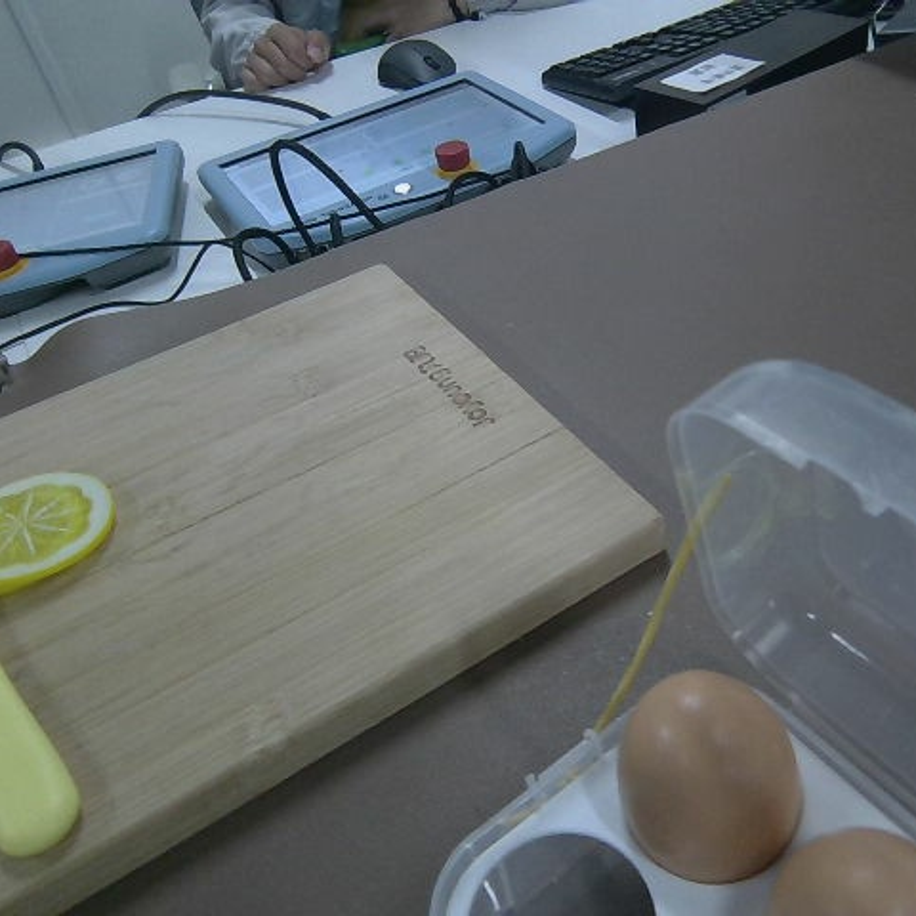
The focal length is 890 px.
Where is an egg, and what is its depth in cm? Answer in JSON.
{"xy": [707, 771], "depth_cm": 19.2}
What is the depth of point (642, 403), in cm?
37.7
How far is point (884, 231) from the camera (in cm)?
45.8
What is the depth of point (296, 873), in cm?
24.3
